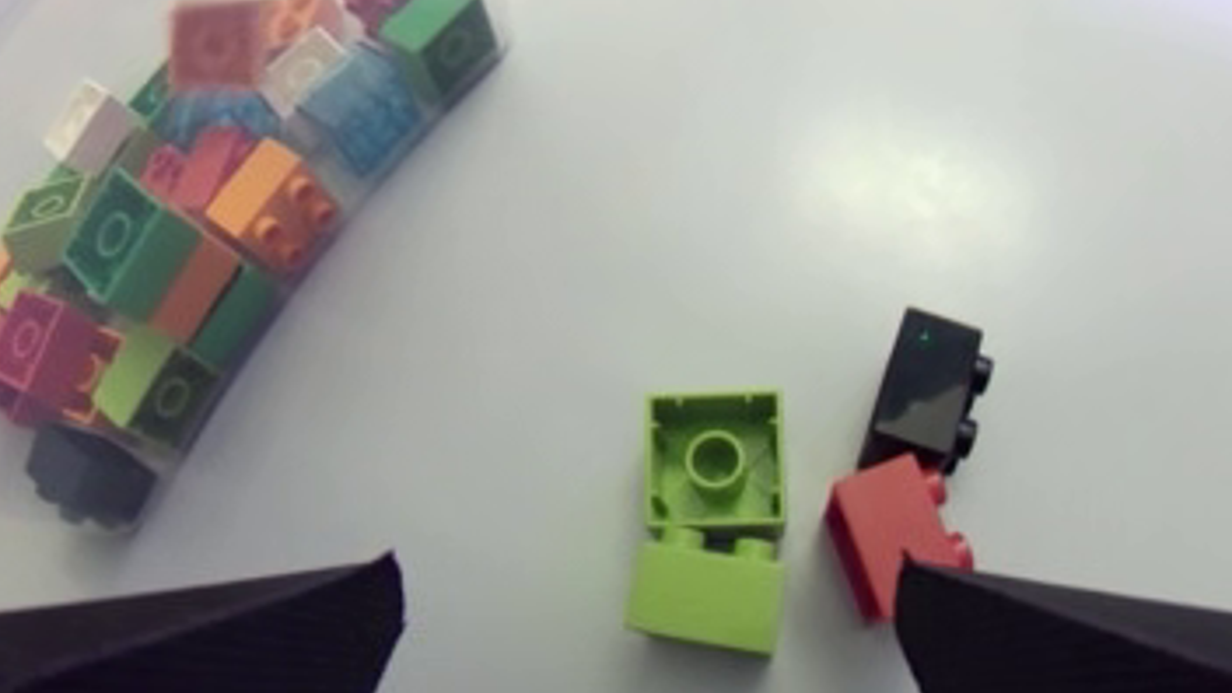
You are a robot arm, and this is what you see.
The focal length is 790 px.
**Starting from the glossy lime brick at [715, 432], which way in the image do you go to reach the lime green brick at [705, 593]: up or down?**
Down.

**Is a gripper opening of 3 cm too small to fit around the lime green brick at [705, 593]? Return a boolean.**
False

